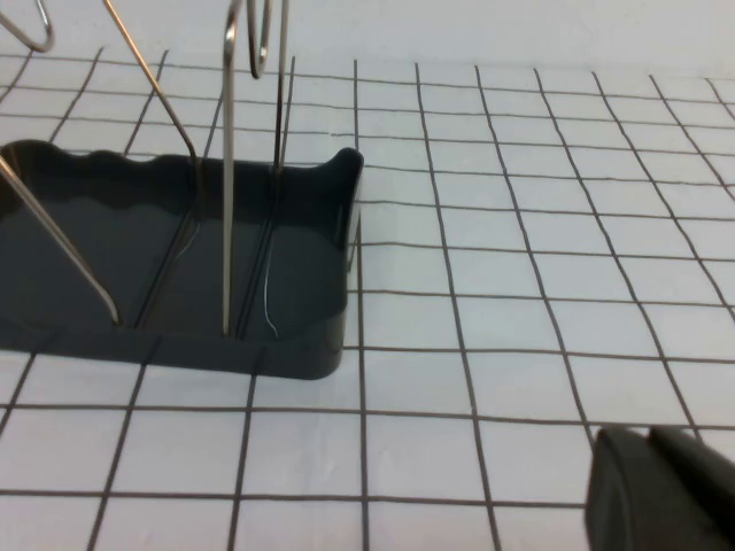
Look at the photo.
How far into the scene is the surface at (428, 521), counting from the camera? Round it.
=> 27 centimetres or so.
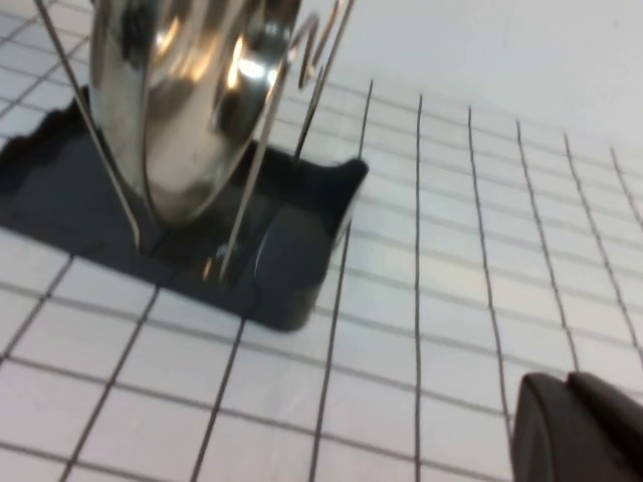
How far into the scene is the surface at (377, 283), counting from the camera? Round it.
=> 38 centimetres or so.
